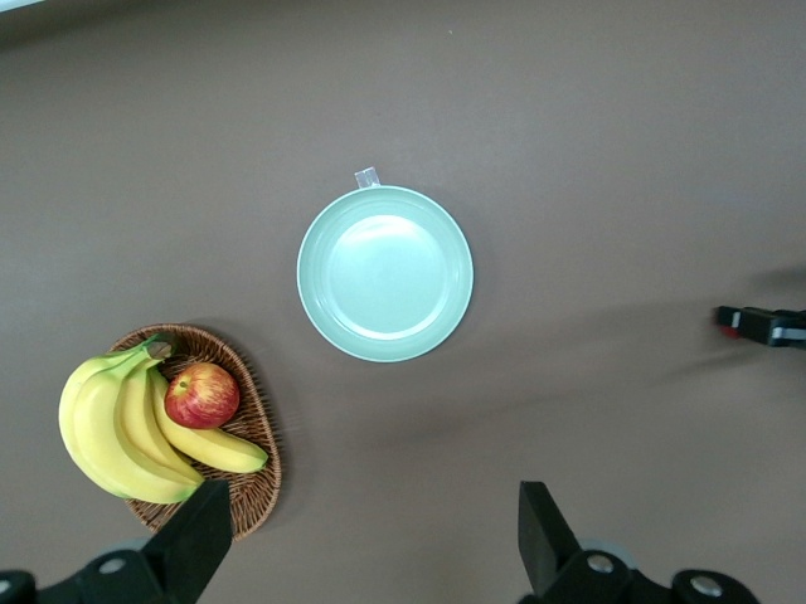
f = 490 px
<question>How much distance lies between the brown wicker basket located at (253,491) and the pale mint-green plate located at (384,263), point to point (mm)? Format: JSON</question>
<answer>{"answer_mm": 324}</answer>
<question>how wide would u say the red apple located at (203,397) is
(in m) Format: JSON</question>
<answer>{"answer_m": 0.076}</answer>
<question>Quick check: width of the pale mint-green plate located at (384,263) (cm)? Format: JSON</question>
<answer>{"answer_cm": 19.7}</answer>
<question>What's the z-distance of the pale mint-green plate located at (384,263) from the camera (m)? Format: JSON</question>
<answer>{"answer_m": 0.565}</answer>
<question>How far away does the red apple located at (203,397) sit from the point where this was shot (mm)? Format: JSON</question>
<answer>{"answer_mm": 527}</answer>
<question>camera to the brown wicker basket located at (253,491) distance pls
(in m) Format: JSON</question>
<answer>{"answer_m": 0.599}</answer>
